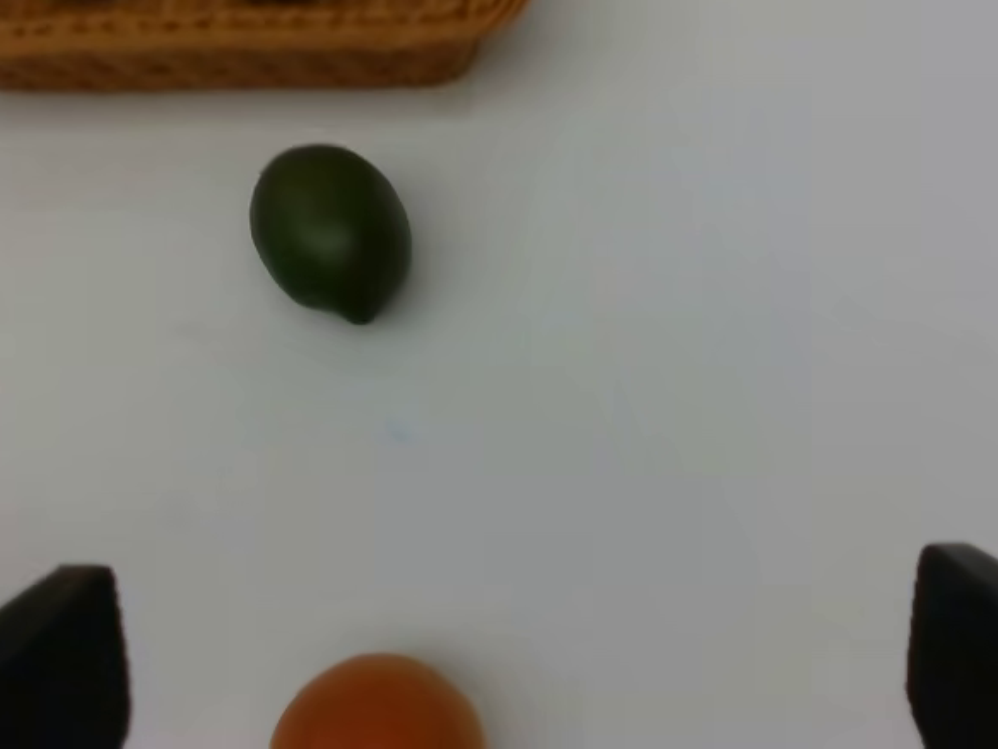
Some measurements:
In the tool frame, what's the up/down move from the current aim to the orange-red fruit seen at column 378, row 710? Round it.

15 cm down

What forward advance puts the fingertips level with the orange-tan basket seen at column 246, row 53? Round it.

37 cm

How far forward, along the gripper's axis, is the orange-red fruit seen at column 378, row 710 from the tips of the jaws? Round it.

15 cm

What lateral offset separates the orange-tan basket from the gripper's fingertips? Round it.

10 cm to the left

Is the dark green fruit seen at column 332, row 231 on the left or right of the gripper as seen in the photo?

Left

